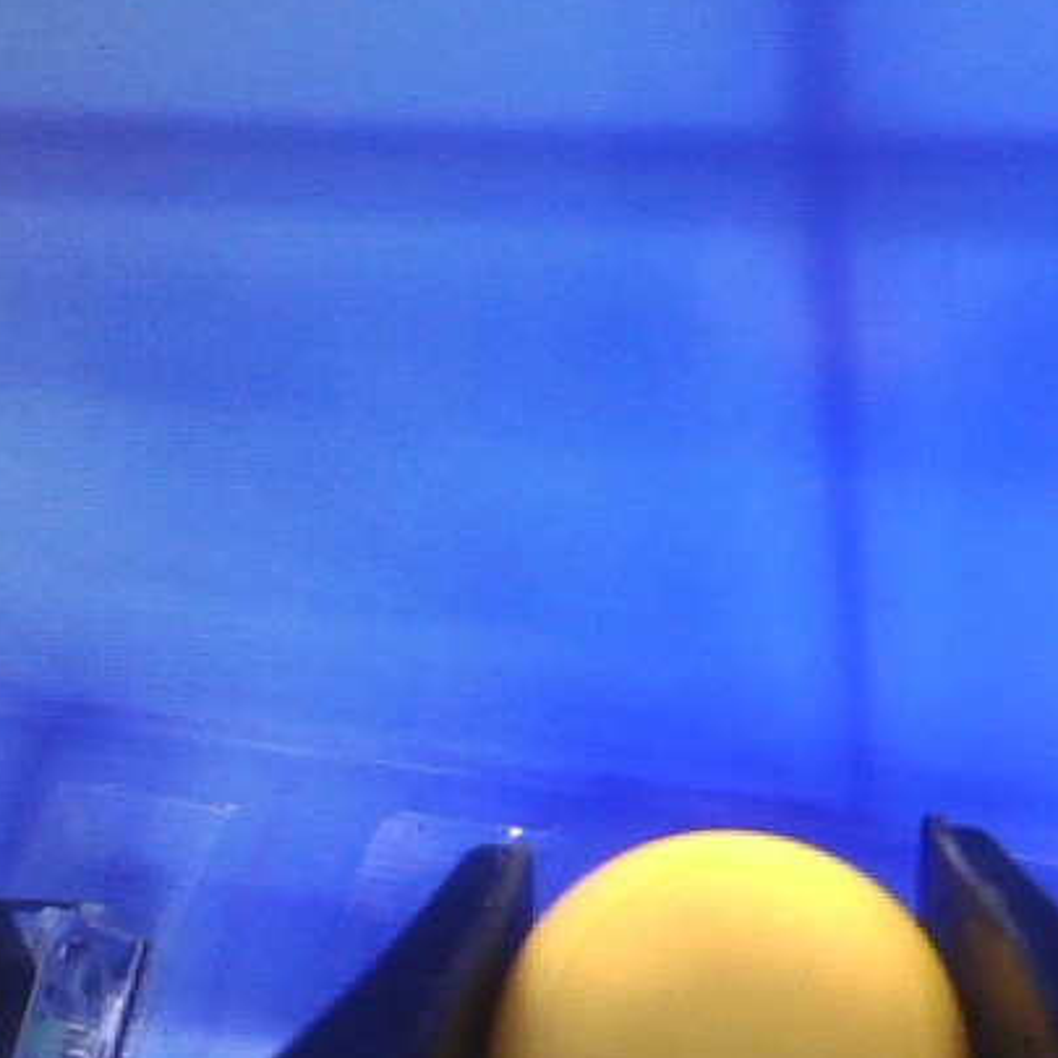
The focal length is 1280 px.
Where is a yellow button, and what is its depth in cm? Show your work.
Pixel: (730, 1043)
Opposite edges: (495, 1035), (962, 1035)
Apparent size = 962 − 495 = 467 px
Actual size ≈ 3.4 cm
Distance = focal length × actual size ÷ apparent size = 1280 × 3.4 ÷ 467 = 9.3 cm
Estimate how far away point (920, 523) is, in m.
0.105
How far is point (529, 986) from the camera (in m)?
0.094
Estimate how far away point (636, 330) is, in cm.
9.0
